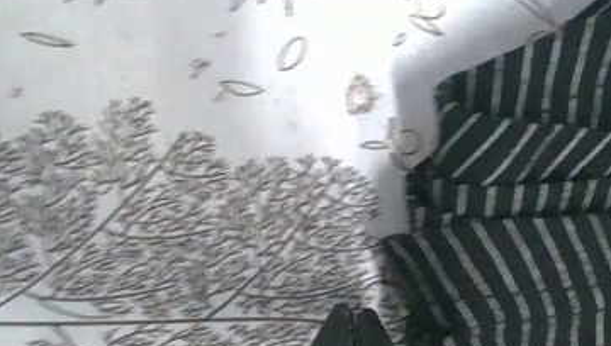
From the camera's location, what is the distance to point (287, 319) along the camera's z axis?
0.15 m

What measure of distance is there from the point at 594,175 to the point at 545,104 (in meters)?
0.02

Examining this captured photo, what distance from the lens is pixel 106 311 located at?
0.15 meters

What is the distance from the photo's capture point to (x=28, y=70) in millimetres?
143

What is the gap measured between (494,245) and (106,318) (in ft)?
0.26

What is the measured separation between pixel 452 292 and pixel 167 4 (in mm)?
80

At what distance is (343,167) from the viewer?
0.493 feet

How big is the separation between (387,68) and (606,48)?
1.79 inches

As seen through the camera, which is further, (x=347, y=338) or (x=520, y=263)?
(x=520, y=263)

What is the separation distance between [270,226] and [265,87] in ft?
0.09

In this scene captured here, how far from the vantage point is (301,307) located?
0.494ft

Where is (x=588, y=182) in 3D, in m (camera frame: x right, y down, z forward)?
(0.060, 0.002, 0.150)

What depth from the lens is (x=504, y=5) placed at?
0.502ft

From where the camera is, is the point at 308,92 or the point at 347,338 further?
the point at 308,92

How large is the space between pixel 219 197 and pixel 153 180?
0.01 m

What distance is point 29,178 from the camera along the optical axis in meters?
0.14

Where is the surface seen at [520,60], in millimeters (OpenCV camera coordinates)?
(44, -23, 149)

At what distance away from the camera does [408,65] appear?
0.496ft

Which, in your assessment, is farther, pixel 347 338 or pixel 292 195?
pixel 292 195

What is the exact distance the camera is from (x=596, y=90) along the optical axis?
0.15 meters

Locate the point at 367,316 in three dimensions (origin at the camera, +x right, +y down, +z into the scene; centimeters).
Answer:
(1.2, 2.7, 13.7)
